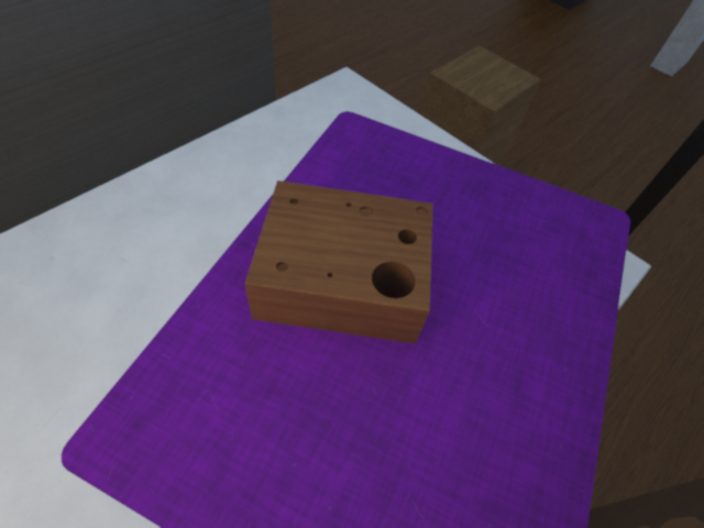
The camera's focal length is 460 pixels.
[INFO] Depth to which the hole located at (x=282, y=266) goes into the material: 0.4 centimetres
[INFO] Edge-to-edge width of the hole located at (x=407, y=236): 2.0 centimetres
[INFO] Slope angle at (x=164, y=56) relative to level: 90 degrees
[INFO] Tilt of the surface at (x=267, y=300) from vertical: 0 degrees
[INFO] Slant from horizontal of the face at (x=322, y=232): 0 degrees
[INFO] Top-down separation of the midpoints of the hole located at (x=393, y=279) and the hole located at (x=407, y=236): 5.6 centimetres
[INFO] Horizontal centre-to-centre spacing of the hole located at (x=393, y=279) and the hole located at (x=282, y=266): 10.7 centimetres
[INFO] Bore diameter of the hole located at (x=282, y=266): 1.2 centimetres
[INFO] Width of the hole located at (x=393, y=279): 4.2 centimetres
